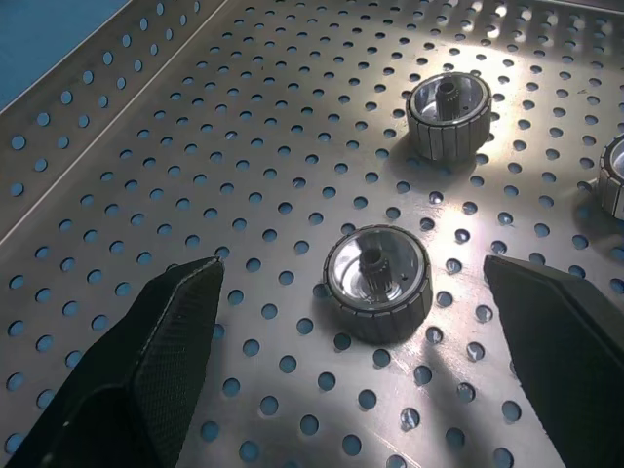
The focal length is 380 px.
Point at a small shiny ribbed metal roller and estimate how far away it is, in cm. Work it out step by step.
Pixel: (611, 160)
Opposite edges: (610, 143), (610, 214)
Size in the image = 214 - 143 = 71 px
True size ≈ 2.8 cm
Distance from the camera = focal length * true size / size in the image = 380 * 2.8 / 71 = 15.0 cm
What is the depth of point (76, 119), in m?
0.18
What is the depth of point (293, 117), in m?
0.19
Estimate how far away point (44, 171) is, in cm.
17.4
